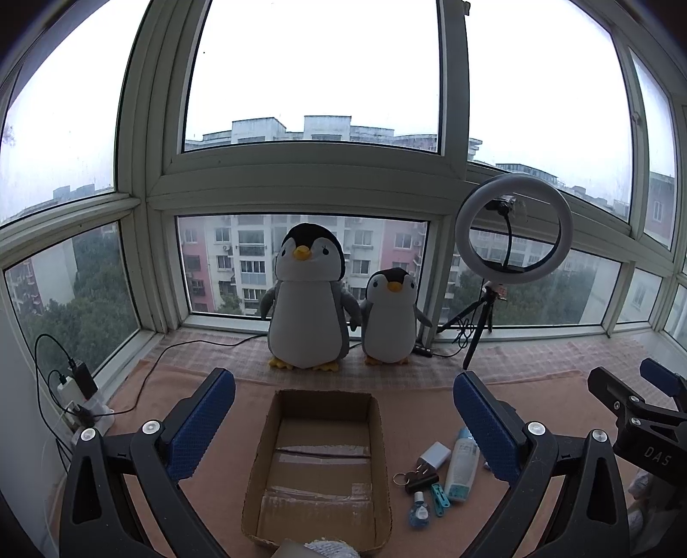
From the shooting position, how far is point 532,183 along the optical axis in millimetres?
334

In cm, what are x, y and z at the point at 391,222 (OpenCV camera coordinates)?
(10.7, -16.3, 58.9)

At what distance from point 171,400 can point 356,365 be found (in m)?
0.416

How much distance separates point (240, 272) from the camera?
646mm

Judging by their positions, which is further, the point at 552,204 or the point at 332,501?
the point at 552,204

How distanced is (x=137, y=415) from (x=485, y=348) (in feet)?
2.826

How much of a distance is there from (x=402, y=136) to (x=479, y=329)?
47.0cm

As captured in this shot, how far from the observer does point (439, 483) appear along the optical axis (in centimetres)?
31.5

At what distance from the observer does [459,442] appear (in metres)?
0.364

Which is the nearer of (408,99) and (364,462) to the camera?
(364,462)

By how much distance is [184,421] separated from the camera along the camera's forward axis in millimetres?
70

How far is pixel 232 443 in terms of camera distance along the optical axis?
1.196ft

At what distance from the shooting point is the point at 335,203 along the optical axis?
51.6 centimetres

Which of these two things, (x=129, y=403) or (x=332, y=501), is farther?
(x=129, y=403)

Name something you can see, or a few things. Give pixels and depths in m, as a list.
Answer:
- open brown cardboard box (317,463): 0.347 m

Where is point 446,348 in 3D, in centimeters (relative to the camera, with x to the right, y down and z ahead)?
(27.1, 14.8, 65.8)

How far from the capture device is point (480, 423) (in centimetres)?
8.3

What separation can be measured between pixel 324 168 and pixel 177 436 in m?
0.509
